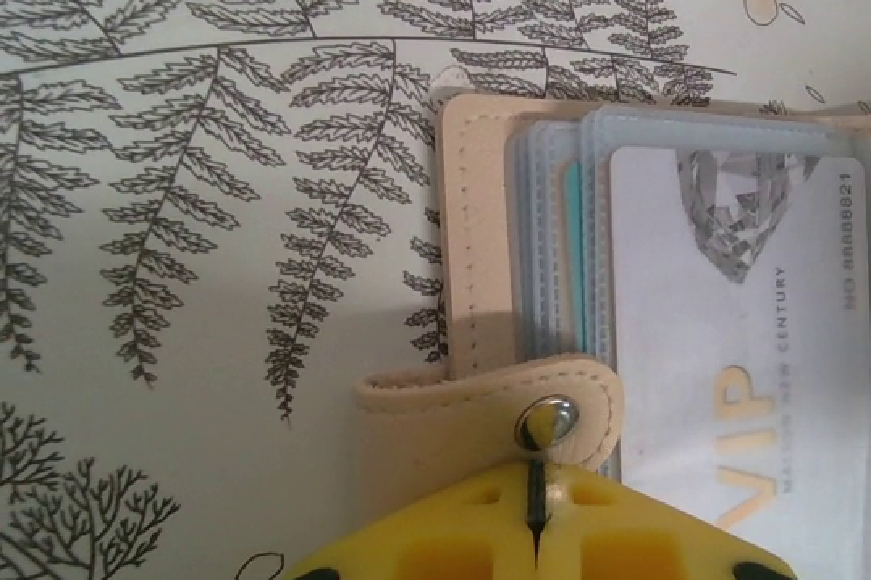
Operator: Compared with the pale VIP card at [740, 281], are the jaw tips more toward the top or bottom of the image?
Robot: bottom
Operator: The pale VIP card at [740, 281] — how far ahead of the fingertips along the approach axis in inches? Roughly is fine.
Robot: 1 inch
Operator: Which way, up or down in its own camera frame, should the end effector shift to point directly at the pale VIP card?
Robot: up
